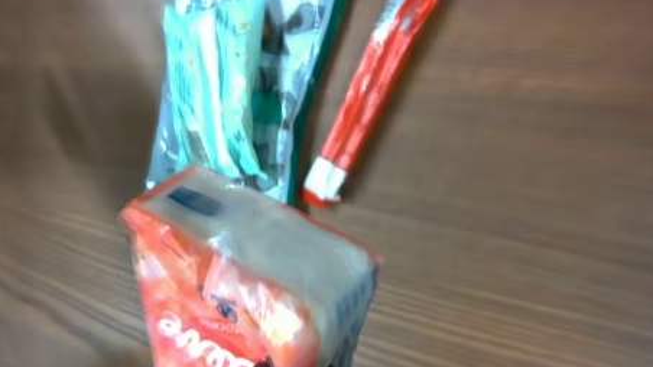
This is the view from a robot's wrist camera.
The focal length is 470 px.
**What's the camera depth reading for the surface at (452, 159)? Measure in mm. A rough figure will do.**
Approximately 295 mm.

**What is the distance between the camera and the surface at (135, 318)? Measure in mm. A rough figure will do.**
Approximately 406 mm.

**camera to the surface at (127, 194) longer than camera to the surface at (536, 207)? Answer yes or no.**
Yes.

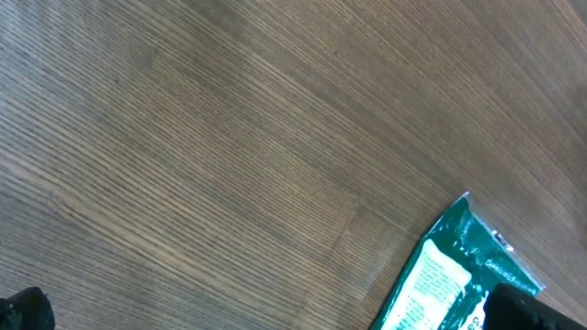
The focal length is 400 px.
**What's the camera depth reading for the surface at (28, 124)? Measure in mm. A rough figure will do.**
Approximately 194 mm.

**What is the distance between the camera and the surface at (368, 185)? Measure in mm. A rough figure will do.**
Approximately 283 mm.

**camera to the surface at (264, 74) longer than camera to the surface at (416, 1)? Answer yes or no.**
No.

